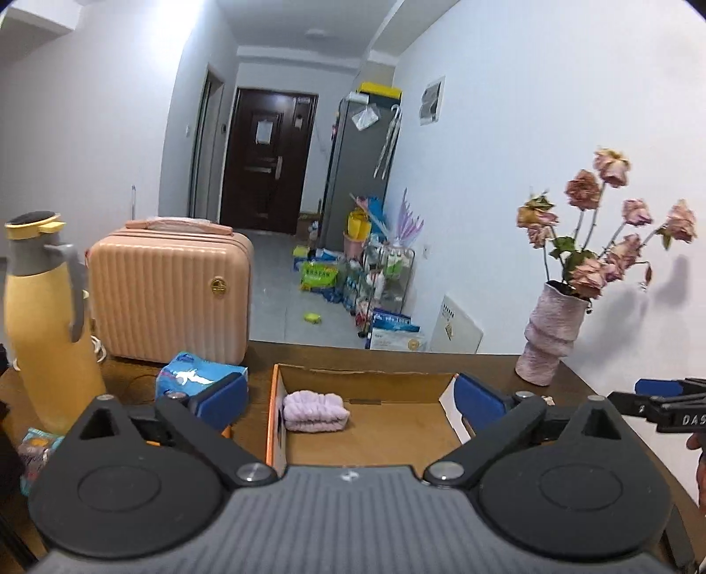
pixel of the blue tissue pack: (194, 375)
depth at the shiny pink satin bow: Not in frame.
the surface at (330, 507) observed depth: 4.9 centimeters.
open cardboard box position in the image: (366, 375)
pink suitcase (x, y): (172, 292)
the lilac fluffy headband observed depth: 47.8 centimeters.
